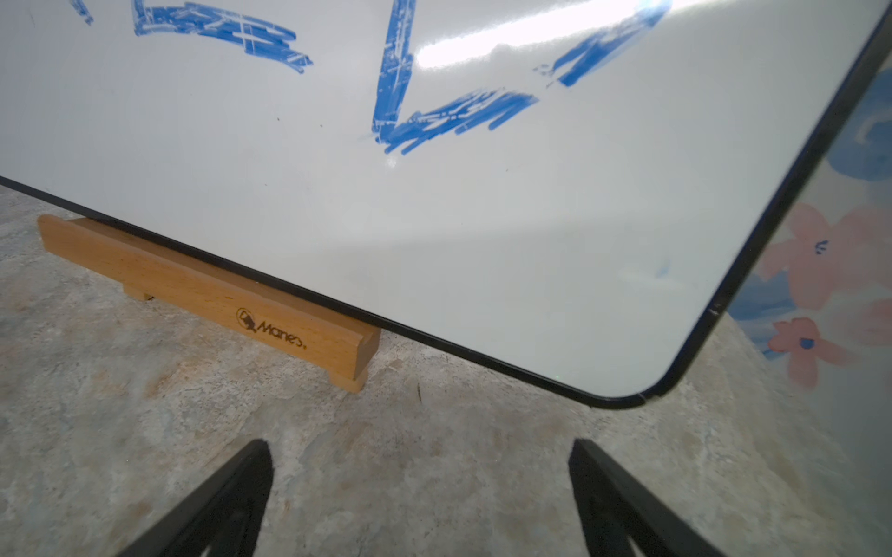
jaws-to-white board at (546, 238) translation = right: 2 inches, up: 2 inches and forward: 2 inches
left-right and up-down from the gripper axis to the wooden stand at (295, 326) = left: 2 inches and up: 0 inches
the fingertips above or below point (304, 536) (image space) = above
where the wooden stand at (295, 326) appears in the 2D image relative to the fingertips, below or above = above
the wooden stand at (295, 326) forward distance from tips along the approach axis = 2 inches
